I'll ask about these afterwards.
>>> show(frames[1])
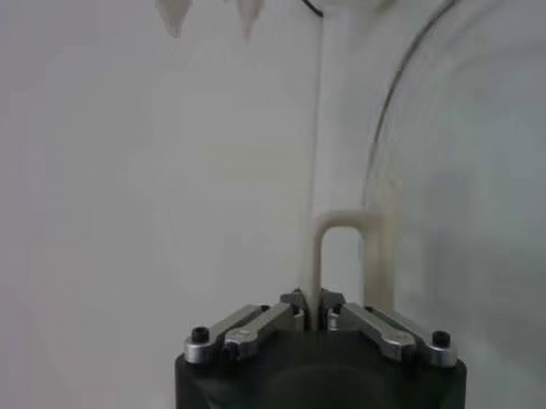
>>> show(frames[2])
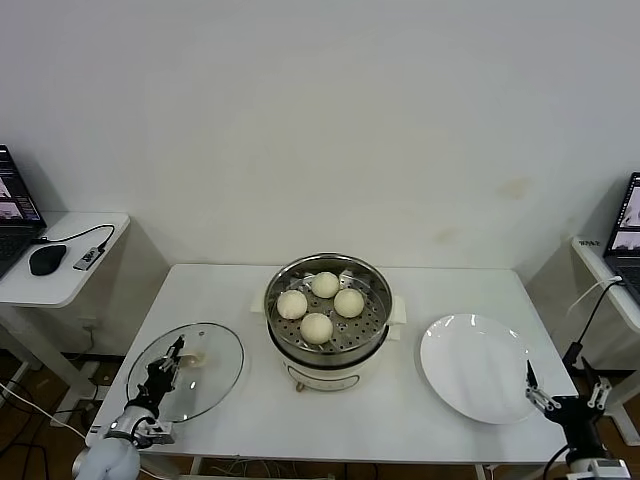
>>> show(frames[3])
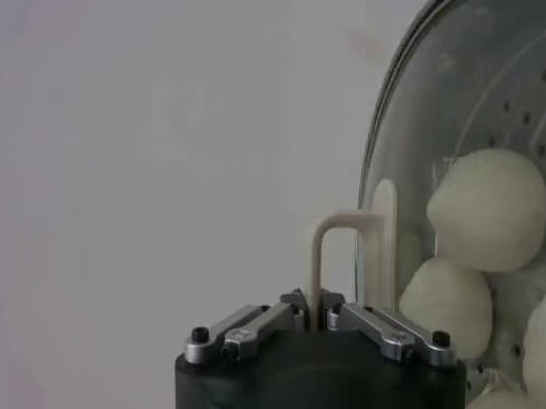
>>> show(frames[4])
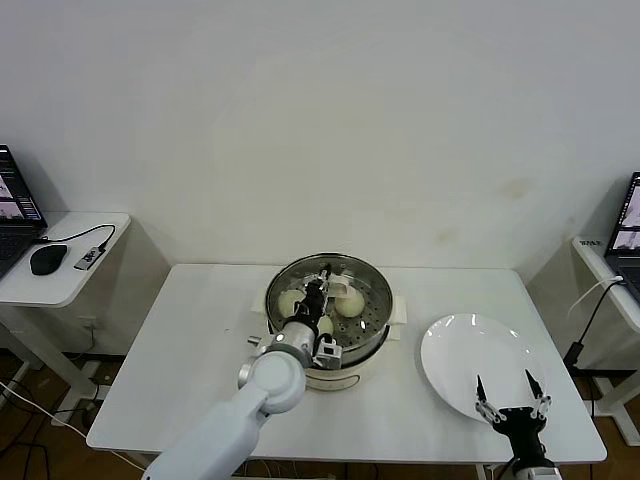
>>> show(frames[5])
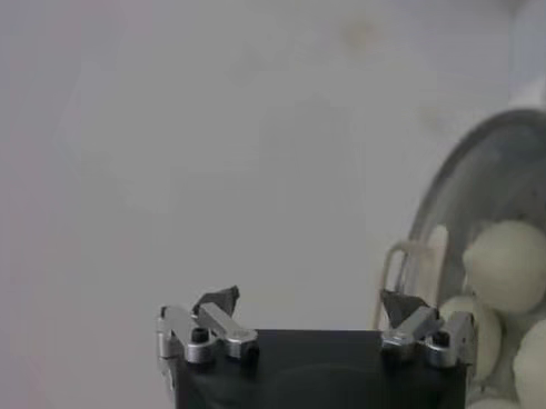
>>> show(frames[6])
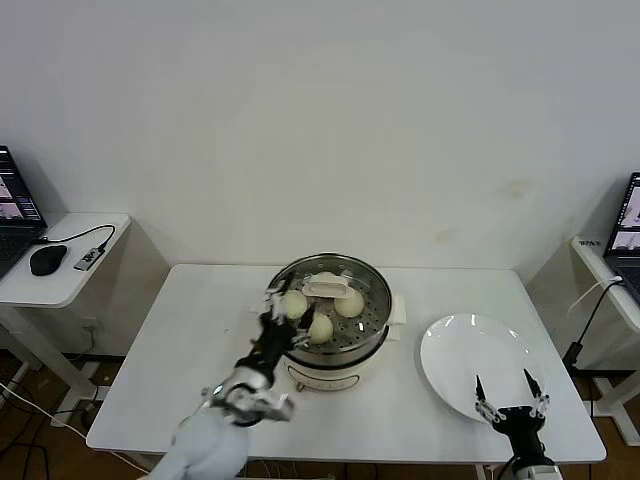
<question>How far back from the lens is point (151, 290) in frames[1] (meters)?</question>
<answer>0.576</answer>
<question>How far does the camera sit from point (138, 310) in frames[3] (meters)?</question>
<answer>0.500</answer>
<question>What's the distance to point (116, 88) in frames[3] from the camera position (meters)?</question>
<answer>0.519</answer>
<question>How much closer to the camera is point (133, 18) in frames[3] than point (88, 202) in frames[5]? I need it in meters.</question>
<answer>0.107</answer>
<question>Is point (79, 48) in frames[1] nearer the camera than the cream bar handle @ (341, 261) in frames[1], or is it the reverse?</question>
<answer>cream bar handle @ (341, 261) in frames[1]</answer>
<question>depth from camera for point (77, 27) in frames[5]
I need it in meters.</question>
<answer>0.698</answer>
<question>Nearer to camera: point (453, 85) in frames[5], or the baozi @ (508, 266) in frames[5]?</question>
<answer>baozi @ (508, 266) in frames[5]</answer>
